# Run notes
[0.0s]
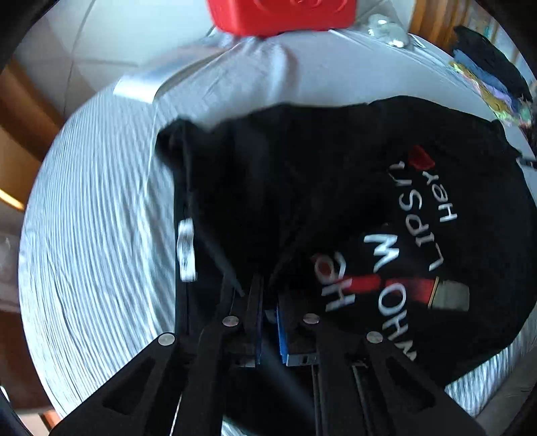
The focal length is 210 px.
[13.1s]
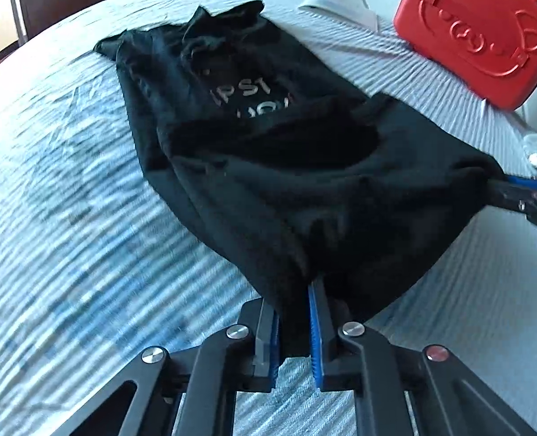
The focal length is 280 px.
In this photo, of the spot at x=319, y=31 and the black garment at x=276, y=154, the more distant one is the spot at x=319, y=31.
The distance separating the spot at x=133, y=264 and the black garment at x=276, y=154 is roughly 0.12 metres.
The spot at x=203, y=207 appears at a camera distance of 0.15 metres.
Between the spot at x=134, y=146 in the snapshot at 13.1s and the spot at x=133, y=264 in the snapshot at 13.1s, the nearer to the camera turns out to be the spot at x=133, y=264 in the snapshot at 13.1s.
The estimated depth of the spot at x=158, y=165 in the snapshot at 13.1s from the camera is 0.19 metres.
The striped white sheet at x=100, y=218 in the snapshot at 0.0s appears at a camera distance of 0.20 metres.
